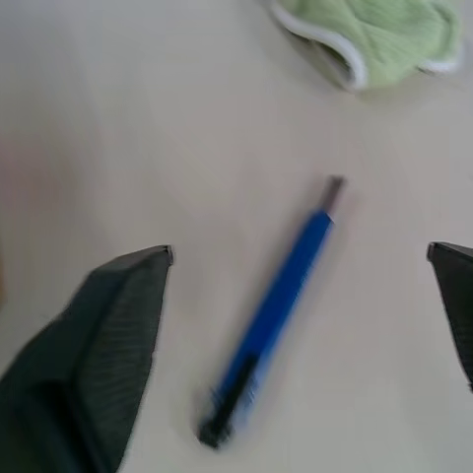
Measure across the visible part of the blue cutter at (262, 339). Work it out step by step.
True size: about 14.8 cm
Edge pixels: (209, 446), (342, 179)
Apparent size = sqrt((342 - 209)^2 + (446 - 179)^2) = 298 px
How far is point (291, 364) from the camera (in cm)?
17.0
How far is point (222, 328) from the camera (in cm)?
17.1
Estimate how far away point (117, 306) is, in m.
0.068
